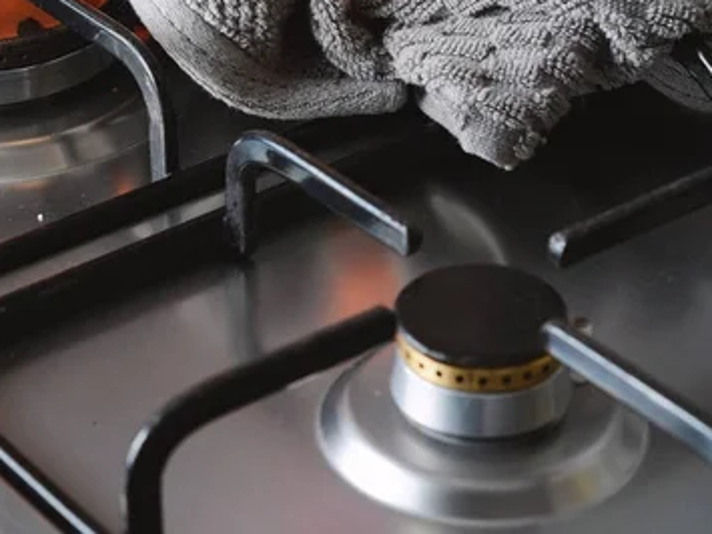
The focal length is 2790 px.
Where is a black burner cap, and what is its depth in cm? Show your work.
Location: (478, 316)
Edge pixels: (398, 316), (564, 316)
Size in the image = 564 - 398 = 166 px
True size ≈ 4.7 cm
Depth = focal length * true size / size in the image = 2790 * 4.7 / 166 = 79.0 cm
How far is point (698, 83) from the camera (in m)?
0.909
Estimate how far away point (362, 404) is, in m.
0.816
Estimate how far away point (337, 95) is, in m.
0.922
